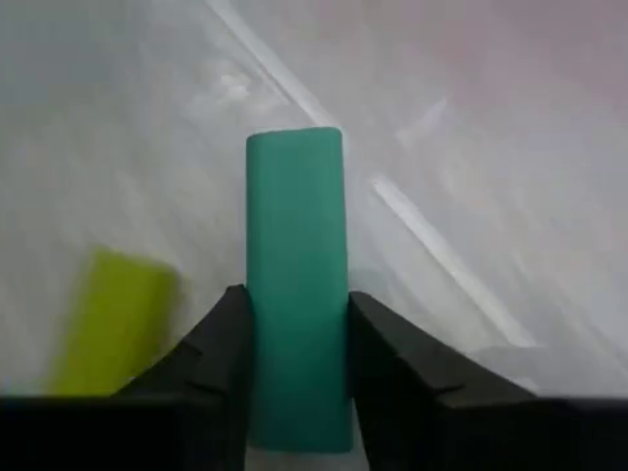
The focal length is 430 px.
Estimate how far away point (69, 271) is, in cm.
13.4
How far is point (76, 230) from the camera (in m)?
0.137
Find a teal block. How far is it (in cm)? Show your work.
Pixel: (298, 289)
Endpoints: (248, 292), (346, 289)
Size in the image = √((346 - 248)² + (292 - 289)²) = 98 px
True size ≈ 2.2 cm
Distance = focal length × true size / size in the image = 430 × 2.2 / 98 = 9.7 cm
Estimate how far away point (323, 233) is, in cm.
9.4
